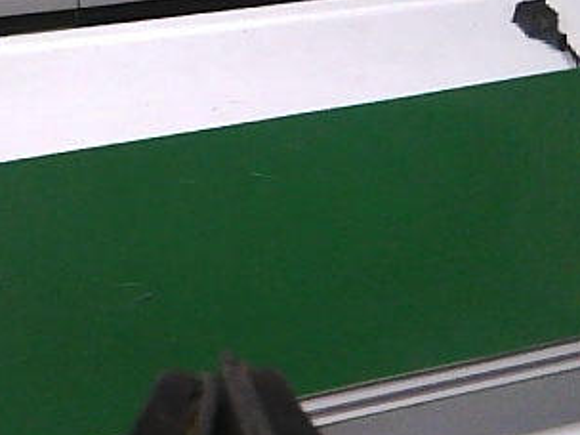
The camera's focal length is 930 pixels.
Tell me how far into the scene the spot at (x=302, y=60) sits, measured from the camera.
[1] 28.9 cm
[2] 41.0 cm
[3] 82.7 cm
[4] 58.3 cm

4

From the camera, how far is the spot at (x=172, y=248)?
[1] 246.8 cm
[2] 71.7 cm
[3] 133.0 cm
[4] 38.6 cm

4

So how far away from us is the spot at (x=71, y=411) in this picture?
[1] 33.2 cm
[2] 17.6 cm

1

Where along the depth axis is the spot at (x=579, y=319), counting from the camera?
[1] 7.9 cm
[2] 17.4 cm
[3] 83.1 cm
[4] 38.0 cm

4

For this image, determine the depth of the spot at (x=491, y=245).
[1] 9.1 cm
[2] 19.1 cm
[3] 40.2 cm
[4] 84.6 cm

3

I want to know how far the spot at (x=168, y=331) is from the camera.
[1] 17.8 cm
[2] 8.9 cm
[3] 72.2 cm
[4] 35.9 cm

4

Where along the depth axis is the spot at (x=98, y=386), counting from the camera?
[1] 21.5 cm
[2] 33.9 cm

2

